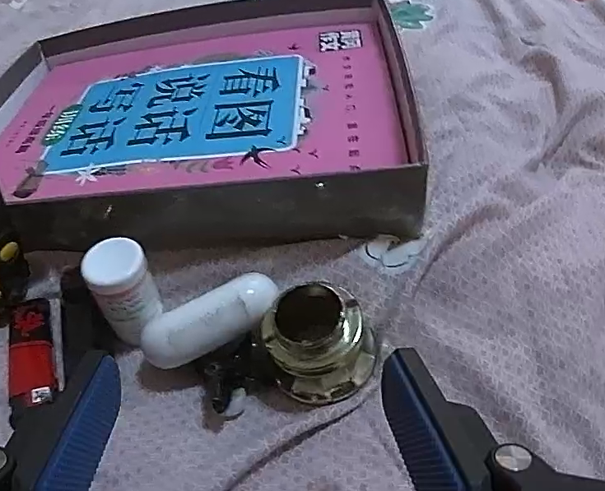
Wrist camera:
> How far does the spot at pixel (347, 224) lie from the point of view of this shot? Tell me briefly.
Around 223 millimeters.
> what is distance of the spot at pixel (570, 424) to the camera
Tell me briefly.
Somewhere near 157 millimeters.
> For the spot at pixel (497, 428) and the spot at pixel (475, 308), which is farther from the camera? Answer in a sentence.
The spot at pixel (475, 308) is the more distant one.
> Let me check the distance from the spot at pixel (129, 365) to the spot at pixel (498, 290). Tell me briefly.
Approximately 157 millimeters.
> What's the camera depth reading for the spot at pixel (286, 428)? Tell me briefly.
About 166 millimeters.
> Work out how far the spot at pixel (498, 290) is from the camera's viewpoint. Answer in a sentence.
It's about 197 millimeters away.
